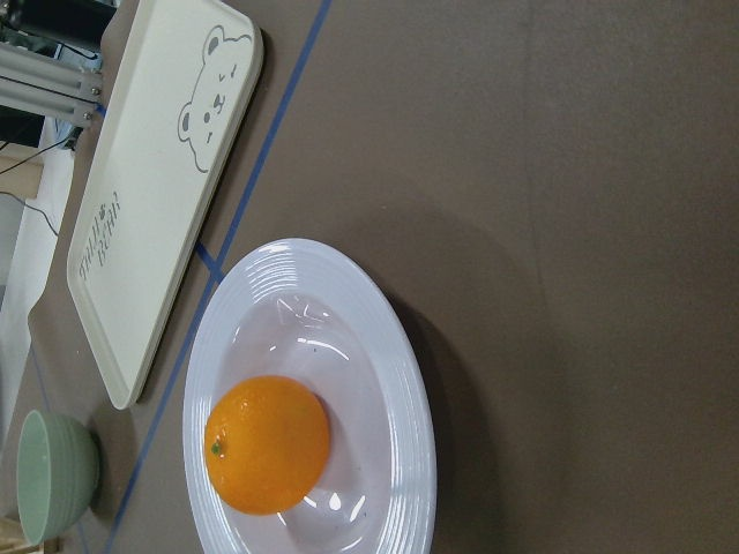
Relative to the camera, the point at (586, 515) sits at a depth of 19 centimeters.
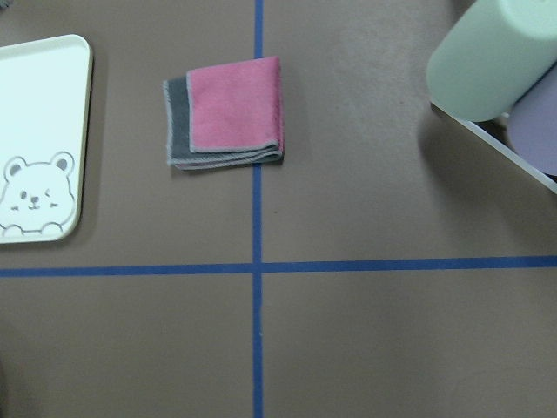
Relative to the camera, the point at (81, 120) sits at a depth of 52 centimeters.
